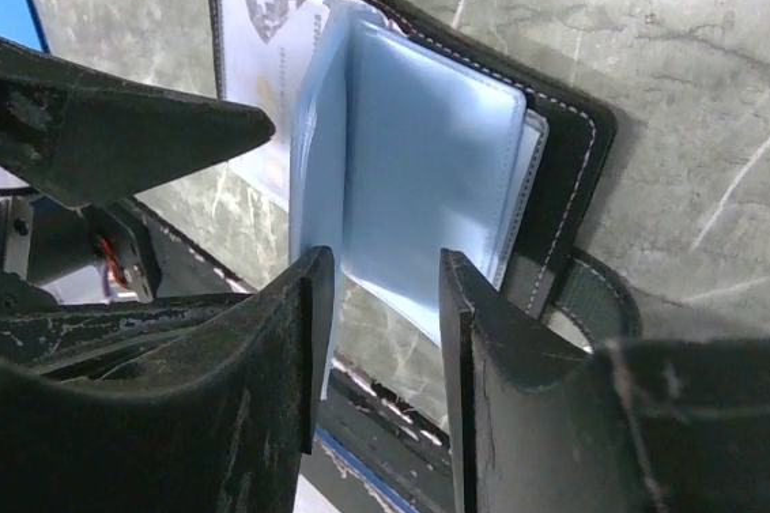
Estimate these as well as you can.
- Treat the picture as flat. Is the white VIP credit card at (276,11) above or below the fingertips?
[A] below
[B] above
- B
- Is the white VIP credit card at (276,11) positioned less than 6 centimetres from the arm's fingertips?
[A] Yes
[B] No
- B
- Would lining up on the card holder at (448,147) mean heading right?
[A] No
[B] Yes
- B
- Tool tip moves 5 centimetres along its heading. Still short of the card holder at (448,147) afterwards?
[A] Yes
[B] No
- B
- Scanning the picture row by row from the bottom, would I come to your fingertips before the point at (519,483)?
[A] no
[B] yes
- A
